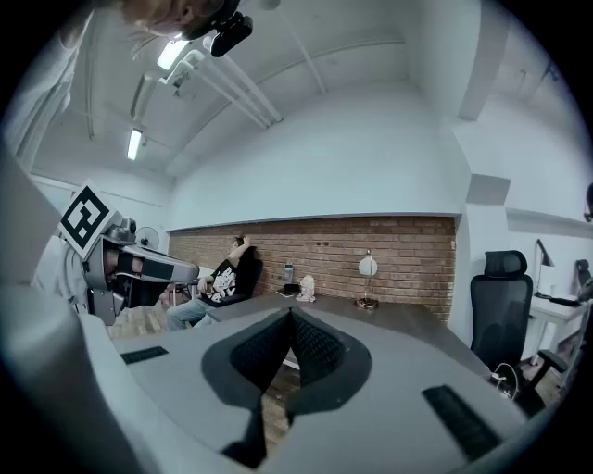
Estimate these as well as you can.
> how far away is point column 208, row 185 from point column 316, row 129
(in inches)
77
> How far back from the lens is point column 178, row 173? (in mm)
3256
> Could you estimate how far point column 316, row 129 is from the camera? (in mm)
1234
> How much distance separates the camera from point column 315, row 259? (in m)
1.21
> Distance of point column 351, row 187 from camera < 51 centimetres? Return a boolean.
False
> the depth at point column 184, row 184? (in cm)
283
